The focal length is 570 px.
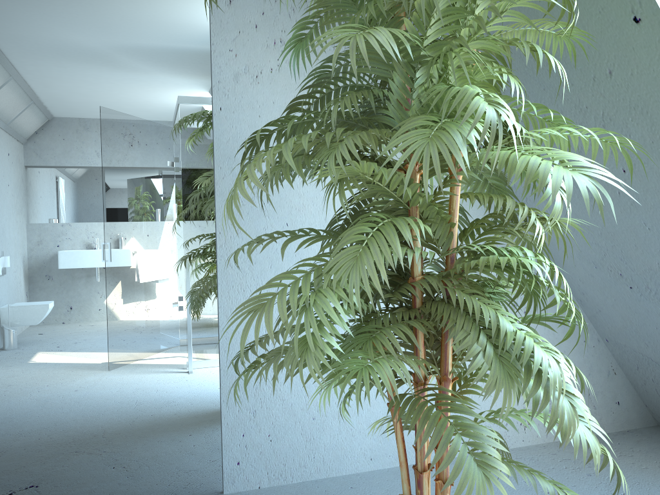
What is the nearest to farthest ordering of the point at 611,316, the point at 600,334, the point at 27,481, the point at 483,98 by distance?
the point at 483,98
the point at 27,481
the point at 611,316
the point at 600,334

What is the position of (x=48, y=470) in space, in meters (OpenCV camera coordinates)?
(-1.04, 0.82, 2.11)

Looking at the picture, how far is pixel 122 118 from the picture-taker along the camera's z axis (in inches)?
85.4

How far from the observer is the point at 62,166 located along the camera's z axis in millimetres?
2110

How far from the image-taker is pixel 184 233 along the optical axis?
2.25 metres

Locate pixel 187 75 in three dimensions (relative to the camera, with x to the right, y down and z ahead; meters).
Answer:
(-0.56, -0.67, 2.24)

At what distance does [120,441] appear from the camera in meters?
2.19

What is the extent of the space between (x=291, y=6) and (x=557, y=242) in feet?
4.89

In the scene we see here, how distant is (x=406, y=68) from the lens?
1.26 metres

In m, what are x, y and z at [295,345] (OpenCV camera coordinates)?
(-0.06, 0.18, 1.05)

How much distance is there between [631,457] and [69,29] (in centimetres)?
293

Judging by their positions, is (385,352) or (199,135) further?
(199,135)

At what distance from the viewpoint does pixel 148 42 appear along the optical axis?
7.19 feet

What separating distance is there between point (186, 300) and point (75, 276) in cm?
41

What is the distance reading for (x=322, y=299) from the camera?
1.08 meters

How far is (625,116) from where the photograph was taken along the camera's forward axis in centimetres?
182

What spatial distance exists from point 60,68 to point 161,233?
0.70m

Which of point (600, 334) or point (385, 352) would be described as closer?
point (385, 352)

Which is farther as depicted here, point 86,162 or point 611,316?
point 611,316

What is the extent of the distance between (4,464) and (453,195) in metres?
1.88

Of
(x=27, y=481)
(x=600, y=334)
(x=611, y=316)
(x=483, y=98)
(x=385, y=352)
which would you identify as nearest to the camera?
(x=483, y=98)

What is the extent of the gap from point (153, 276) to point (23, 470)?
0.84 m

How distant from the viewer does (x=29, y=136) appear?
2.07 meters
